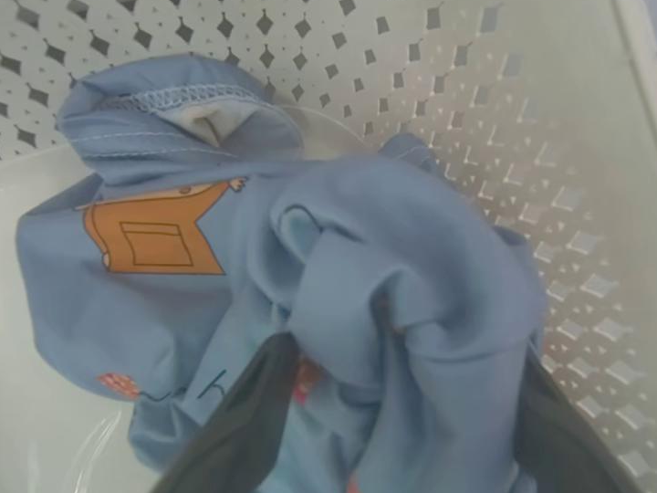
From the camera's point of view, is pixel x=520, y=34 or pixel x=250, y=51 farther away? Pixel x=250, y=51.
From the camera's point of view, is pixel x=265, y=267 or pixel x=351, y=24 farther away? Pixel x=351, y=24.
From the camera's point of view, is pixel x=501, y=12 or pixel x=398, y=198 farther away? Pixel x=501, y=12.
Let me know the depth of pixel x=610, y=242. 10.3 cm.
